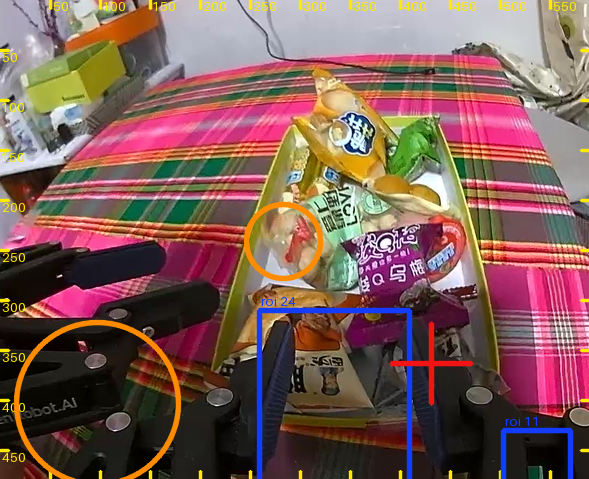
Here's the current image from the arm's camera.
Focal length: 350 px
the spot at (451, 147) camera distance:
32.7 cm
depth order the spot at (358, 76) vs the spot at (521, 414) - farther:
the spot at (358, 76)
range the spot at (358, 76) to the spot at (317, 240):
41.4 cm
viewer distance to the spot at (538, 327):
17.8 cm
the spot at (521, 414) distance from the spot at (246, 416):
6.5 cm
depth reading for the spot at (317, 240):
20.6 cm
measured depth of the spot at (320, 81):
29.5 cm
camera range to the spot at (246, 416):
7.6 cm
